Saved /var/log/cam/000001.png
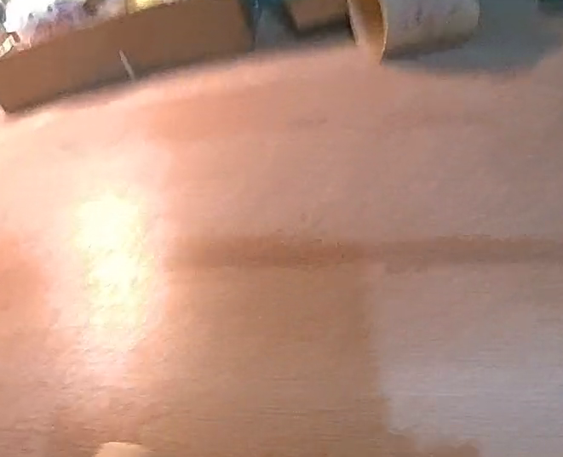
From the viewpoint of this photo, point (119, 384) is 22.5 cm away.
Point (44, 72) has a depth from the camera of 43.7 cm.
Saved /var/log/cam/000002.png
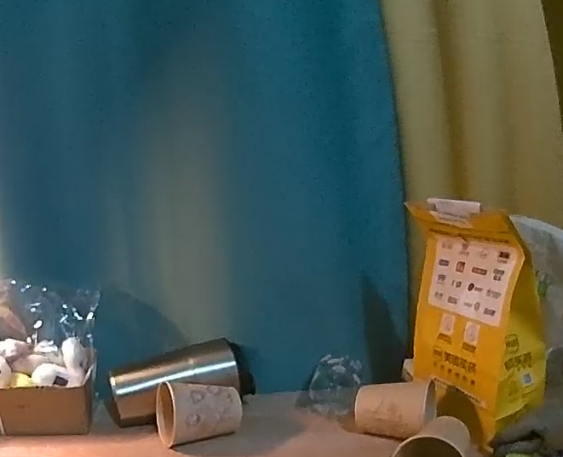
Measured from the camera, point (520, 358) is 51.1 cm away.
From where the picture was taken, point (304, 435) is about 56.9 cm away.
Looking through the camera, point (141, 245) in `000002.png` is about 66.6 cm away.
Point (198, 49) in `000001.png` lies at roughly 43.1 cm from the camera.
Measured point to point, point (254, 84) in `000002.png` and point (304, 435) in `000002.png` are 43.2 cm apart.
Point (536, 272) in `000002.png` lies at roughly 58.2 cm from the camera.
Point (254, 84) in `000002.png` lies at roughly 65.5 cm from the camera.
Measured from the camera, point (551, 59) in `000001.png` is 35.4 cm away.
